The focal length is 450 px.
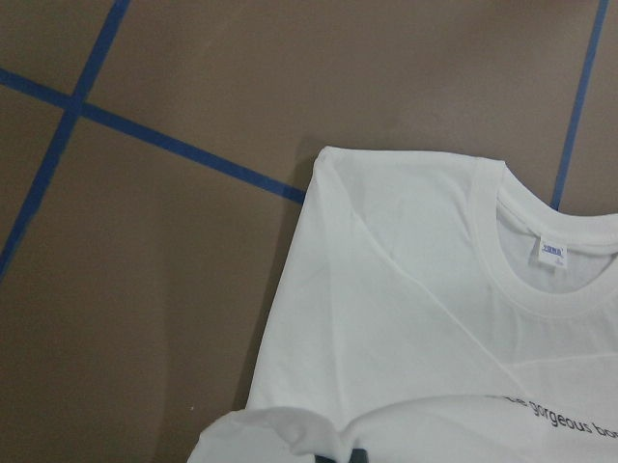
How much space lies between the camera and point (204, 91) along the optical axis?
336mm

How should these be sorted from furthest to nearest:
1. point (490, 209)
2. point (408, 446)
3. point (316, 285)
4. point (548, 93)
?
point (548, 93) → point (490, 209) → point (316, 285) → point (408, 446)

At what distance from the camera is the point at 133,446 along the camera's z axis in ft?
1.006

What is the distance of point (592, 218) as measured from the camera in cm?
42.4

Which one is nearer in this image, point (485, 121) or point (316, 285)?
point (316, 285)

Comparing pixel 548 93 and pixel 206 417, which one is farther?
pixel 548 93

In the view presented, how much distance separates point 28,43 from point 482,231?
376 millimetres

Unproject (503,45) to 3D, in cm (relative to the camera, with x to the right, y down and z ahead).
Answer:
(17.8, -17.3, 41.0)

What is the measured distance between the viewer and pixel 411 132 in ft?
1.244

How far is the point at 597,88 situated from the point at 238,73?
34.9cm

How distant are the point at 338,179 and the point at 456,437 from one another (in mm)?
200

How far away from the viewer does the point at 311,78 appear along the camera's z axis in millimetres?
359

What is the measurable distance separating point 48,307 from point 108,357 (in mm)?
52

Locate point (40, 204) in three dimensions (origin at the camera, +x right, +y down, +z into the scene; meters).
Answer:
(-0.182, -0.020, 0.302)

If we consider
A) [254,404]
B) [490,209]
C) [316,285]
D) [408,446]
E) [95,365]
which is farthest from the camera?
[490,209]

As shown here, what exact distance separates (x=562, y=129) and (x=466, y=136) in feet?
0.344

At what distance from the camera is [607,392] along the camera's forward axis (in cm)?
41.4

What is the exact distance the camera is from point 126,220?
12.43 inches

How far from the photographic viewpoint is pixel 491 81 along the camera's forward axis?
404 mm

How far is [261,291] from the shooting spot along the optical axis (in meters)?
0.337

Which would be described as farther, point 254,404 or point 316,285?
point 316,285

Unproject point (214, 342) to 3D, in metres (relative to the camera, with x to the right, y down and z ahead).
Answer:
(-0.069, 0.079, 0.326)

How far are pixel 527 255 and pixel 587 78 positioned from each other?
189 millimetres
